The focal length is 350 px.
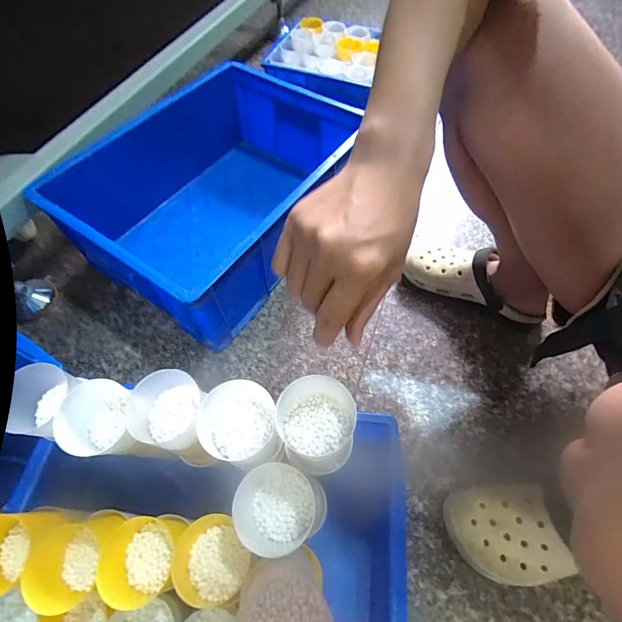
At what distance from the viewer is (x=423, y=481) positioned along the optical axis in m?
0.485

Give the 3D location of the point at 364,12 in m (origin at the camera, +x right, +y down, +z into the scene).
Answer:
(0.174, -0.976, 1.148)

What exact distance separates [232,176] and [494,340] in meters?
0.617

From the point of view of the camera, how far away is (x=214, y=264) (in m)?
0.647

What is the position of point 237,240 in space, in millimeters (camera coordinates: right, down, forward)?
(-144, -138, 684)

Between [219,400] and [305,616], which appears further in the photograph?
[219,400]

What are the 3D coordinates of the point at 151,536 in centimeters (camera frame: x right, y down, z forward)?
(-15.0, 21.2, 33.1)

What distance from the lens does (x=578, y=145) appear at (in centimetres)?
31.9

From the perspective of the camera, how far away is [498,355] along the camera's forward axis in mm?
574

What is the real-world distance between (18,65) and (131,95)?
3.835 feet

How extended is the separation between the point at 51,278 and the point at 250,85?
1.689 feet

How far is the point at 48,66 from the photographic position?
1.404 meters

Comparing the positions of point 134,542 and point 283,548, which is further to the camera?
point 134,542

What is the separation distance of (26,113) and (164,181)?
1370 mm

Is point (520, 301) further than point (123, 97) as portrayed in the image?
No

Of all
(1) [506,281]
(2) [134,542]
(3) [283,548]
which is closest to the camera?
(3) [283,548]

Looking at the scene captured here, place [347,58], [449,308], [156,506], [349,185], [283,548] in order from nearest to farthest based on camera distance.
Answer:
[349,185] < [283,548] < [156,506] < [449,308] < [347,58]

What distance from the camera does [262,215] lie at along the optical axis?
2.348 ft

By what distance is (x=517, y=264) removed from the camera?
19.25 inches

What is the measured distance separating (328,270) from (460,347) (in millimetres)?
450

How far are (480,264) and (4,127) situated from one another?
2.005 m

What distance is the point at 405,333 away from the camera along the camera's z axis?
603mm

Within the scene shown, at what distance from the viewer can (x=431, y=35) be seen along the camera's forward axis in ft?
0.786
